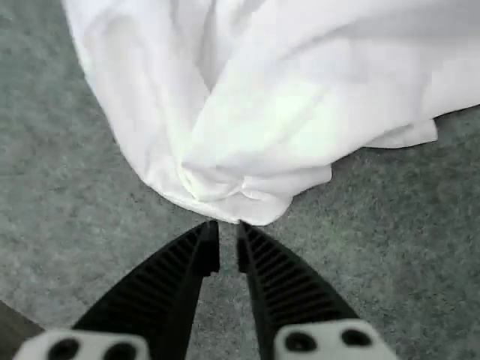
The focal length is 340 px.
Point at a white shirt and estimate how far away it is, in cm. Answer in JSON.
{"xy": [285, 97], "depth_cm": 18.1}
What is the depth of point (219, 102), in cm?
18.5
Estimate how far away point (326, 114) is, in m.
0.180
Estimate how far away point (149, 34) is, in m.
0.176
